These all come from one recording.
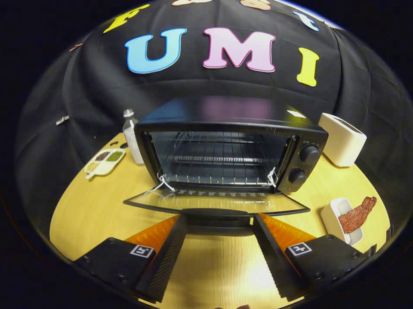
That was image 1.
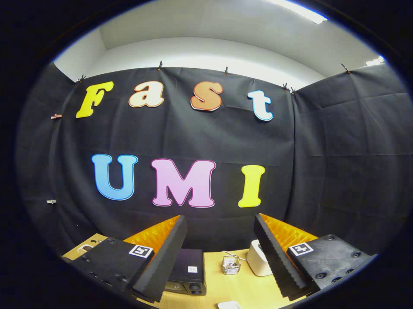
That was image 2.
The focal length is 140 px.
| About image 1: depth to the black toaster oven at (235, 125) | 185 millimetres |
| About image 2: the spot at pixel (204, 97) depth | 805 millimetres |
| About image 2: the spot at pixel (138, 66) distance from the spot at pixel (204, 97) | 631 millimetres |
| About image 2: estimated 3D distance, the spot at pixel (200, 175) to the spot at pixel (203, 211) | 242 millimetres |
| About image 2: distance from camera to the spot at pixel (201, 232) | 708 millimetres |
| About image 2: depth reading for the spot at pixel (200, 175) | 758 millimetres |
